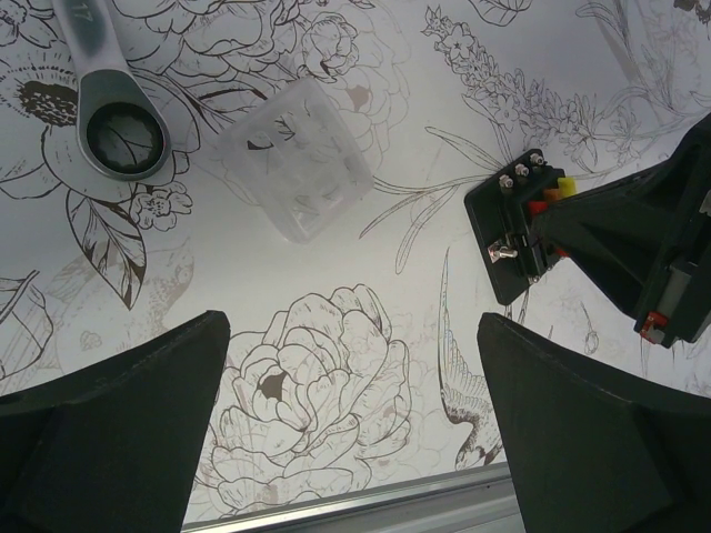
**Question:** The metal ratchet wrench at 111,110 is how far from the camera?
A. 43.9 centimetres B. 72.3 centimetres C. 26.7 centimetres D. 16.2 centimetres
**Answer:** D. 16.2 centimetres

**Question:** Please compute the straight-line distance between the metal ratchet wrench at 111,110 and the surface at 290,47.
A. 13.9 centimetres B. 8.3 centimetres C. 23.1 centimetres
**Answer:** B. 8.3 centimetres

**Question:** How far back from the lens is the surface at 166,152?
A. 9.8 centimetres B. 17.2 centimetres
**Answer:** B. 17.2 centimetres

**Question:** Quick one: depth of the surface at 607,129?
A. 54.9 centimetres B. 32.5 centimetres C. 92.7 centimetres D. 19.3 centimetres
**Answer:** B. 32.5 centimetres

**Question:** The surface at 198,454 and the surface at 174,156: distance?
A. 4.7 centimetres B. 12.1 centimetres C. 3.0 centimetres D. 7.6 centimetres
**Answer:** B. 12.1 centimetres

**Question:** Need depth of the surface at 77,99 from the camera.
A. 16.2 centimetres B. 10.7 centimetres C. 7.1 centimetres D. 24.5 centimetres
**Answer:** A. 16.2 centimetres

